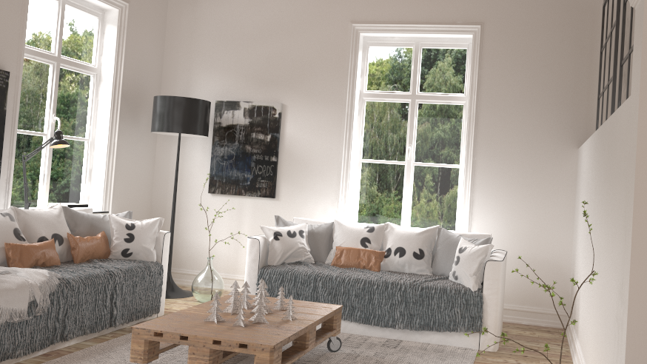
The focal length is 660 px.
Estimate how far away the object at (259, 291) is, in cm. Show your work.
Edges: (262, 278), (253, 308)
Physical size ≈ 19.2 cm
Size in pixels = √((262 − 253)² + (308 − 278)²) = 31 px
Distance = focal length × physical size / size in pixels = 660 × 19.2 / 31 = 408.8 cm
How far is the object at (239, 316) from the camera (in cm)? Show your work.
Edges: (241, 301), (237, 326)
Physical size ≈ 13.5 cm
Size in pixels = √((241 − 237)² + (326 − 301)²) = 25 px
Distance = focal length × physical size / size in pixels = 660 × 13.5 / 25 = 356.4 cm
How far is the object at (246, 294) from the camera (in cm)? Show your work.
Edges: (244, 281), (251, 309)
Physical size ≈ 17.5 cm
Size in pixels = √((251 − 244)² + (309 − 281)²) = 29 px
Distance = focal length × physical size / size in pixels = 660 × 17.5 / 29 = 398.3 cm
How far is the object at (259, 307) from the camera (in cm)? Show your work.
Edges: (263, 290), (253, 323)
Physical size ≈ 19.3 cm
Size in pixels = √((263 − 253)² + (323 − 290)²) = 34 px
Distance = focal length × physical size / size in pixels = 660 × 19.3 / 34 = 374.6 cm
